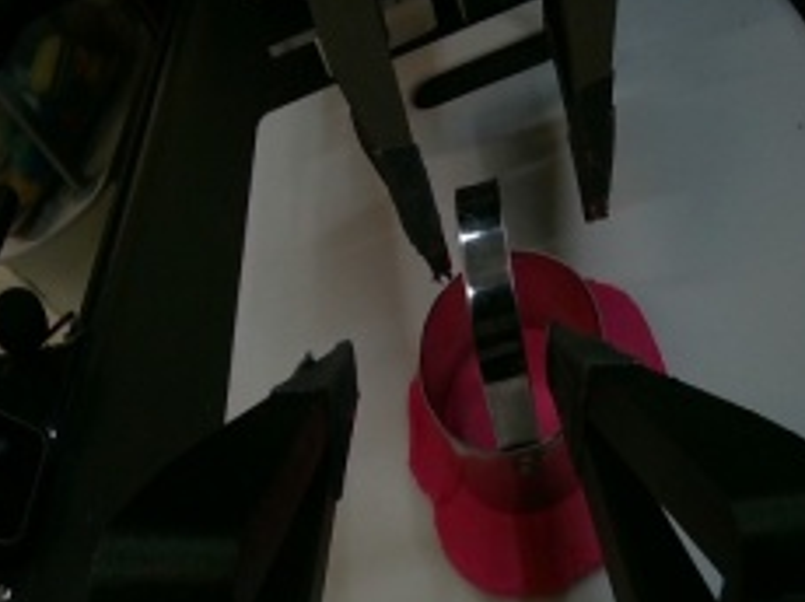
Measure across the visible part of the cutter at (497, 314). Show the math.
Physical span ≈ 1.0 cm
Endpoints: (474, 318), (515, 311)
Apparent span = √((515 - 474)² + (318 - 311)²) = 42 px
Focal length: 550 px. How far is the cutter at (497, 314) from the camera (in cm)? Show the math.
Depth = focal length × physical span / apparent span = 550 × 1.0 / 42 = 13.1 cm
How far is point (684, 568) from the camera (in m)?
0.107
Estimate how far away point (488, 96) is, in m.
0.289
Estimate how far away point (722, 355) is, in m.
0.187
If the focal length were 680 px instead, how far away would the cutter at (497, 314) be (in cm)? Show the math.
Depth = focal length × physical span / apparent span = 680 × 1.0 / 42 = 16.2 cm
